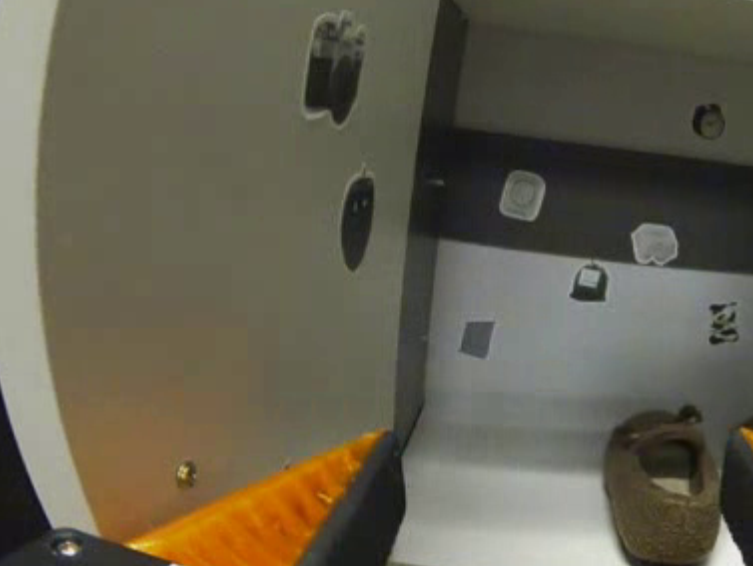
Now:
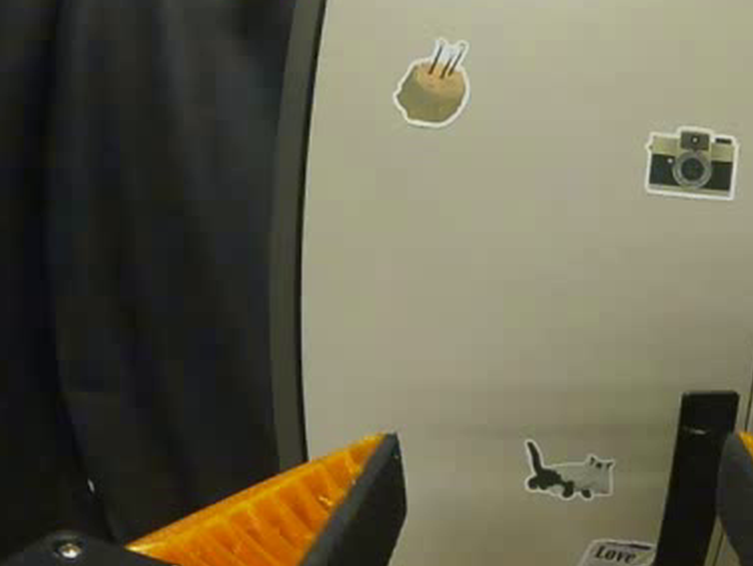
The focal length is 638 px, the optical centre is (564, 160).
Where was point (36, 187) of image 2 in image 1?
hidden
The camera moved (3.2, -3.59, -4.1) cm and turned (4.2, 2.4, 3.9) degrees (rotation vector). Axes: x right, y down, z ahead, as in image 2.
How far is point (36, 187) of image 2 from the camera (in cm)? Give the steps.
In image 1: hidden, so can't triangulate
Estimated depth ≈ 50.1 cm
